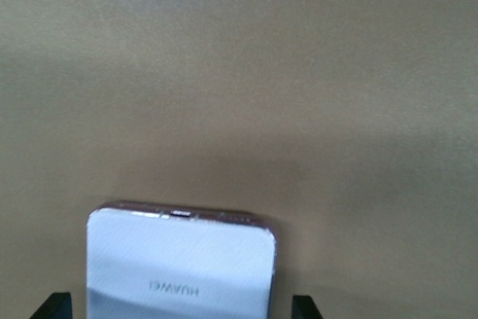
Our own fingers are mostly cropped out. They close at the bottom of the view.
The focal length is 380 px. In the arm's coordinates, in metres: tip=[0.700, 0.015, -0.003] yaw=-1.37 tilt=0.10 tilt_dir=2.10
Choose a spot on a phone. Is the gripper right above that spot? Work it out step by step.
Phone: pixel (179, 313)
Going straight down, the gripper lands at: (185, 304)
Gap right in the picture ≈ 0.000 m
Gap up in the picture ≈ 0.005 m (as if seen from straight overhead; perspective puts the point's pixel below the landing spot)
Picture right, in the arm's axes = (cos(yaw), sin(yaw)) = (cos(-1.37), sin(-1.37)) = (0.199, -0.980)
Picture up, in the arm's axes = (-sin(yaw), cos(yaw)) = (0.980, 0.199)
Move = gap right × picture right + gap up × picture up = 0.000 × (0.199, -0.980) + 0.005 × (0.980, 0.199) = (0.005, 0.001) m
New position = tip + move = (0.700, 0.015) + (0.005, 0.001) = (0.705, 0.016) m
Length of the move = √(0.005² + 0.001²) = 0.005 m
Lined up (within 0.02 m)? 0.005 < 0.02, so yes
